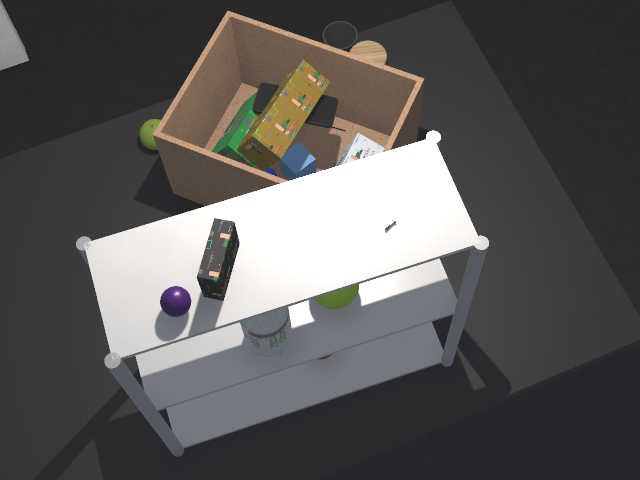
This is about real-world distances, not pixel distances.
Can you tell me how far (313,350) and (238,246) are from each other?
0.900ft

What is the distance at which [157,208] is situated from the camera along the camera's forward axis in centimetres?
186.7

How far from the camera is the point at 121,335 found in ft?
3.999

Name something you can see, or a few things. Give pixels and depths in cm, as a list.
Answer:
- cube (297,162): 183.9 cm
- ball (175,301): 119.6 cm

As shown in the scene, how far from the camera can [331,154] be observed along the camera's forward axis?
190.5 cm

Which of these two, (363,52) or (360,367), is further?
(363,52)

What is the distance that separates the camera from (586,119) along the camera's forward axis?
275.3cm

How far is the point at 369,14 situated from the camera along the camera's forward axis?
9.646 feet

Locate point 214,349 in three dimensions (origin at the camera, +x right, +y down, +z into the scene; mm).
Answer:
(-164, 170, 1468)

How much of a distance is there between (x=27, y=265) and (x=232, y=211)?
698 mm

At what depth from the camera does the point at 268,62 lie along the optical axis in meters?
1.873

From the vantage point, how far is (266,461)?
164.6 centimetres

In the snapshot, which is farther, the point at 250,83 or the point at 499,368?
the point at 250,83

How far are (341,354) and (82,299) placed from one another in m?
0.503

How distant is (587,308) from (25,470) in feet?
3.450

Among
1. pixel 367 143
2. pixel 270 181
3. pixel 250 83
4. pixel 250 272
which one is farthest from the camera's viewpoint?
pixel 250 83

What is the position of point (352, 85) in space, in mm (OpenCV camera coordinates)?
(62, -297, 1817)

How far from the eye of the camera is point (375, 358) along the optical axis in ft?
5.617
